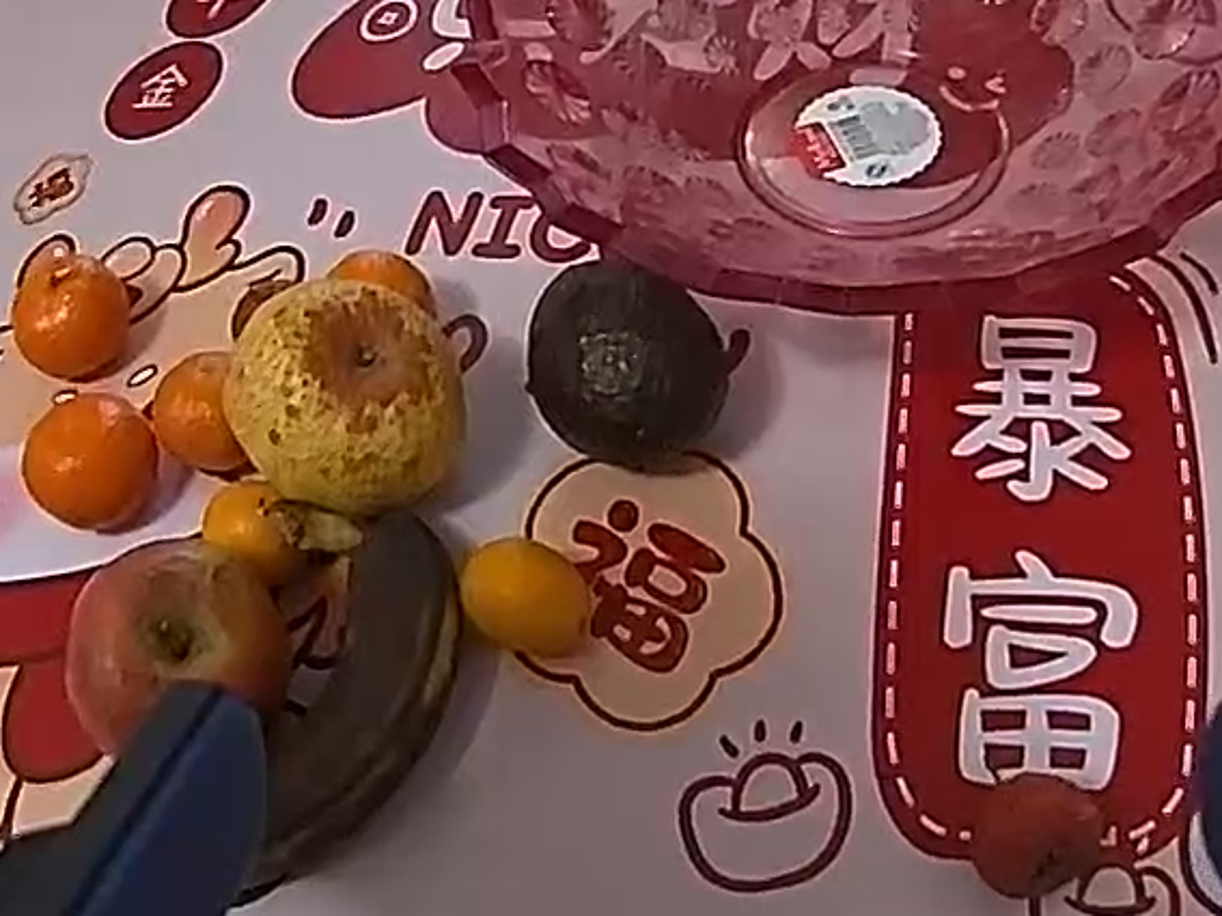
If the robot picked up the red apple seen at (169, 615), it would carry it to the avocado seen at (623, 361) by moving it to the right in the frame.
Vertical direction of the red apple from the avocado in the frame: down
